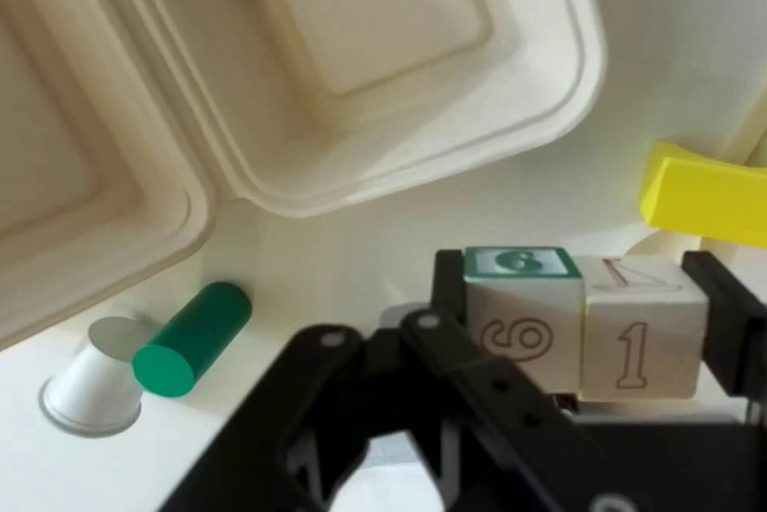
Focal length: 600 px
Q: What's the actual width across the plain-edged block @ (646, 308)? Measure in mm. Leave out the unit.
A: 30
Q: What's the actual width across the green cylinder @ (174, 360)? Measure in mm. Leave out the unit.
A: 28
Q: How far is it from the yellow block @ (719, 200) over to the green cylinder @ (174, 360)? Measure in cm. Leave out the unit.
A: 24.0
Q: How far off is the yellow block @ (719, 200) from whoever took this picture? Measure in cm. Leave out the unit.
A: 23.5
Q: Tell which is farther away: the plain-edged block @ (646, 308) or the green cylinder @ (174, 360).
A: green cylinder
